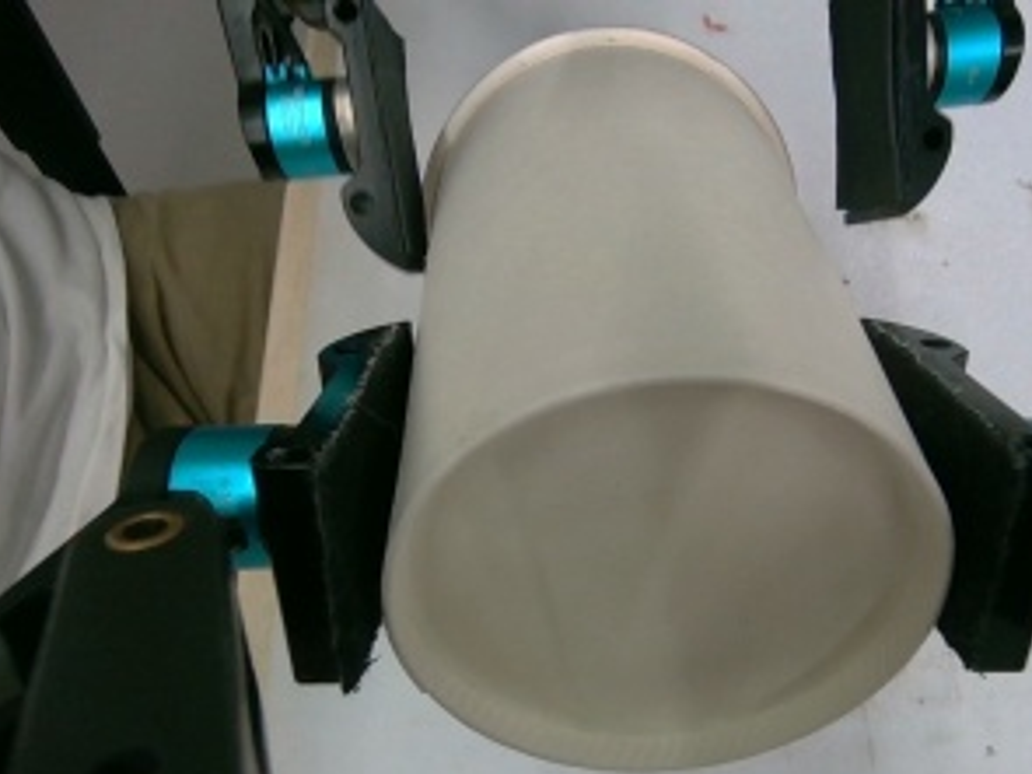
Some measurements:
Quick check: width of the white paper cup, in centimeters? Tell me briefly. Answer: 5.0cm
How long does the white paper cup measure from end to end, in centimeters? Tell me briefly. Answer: Around 10.1cm long.
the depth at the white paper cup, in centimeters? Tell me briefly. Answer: The camera is 8.1cm from the white paper cup.
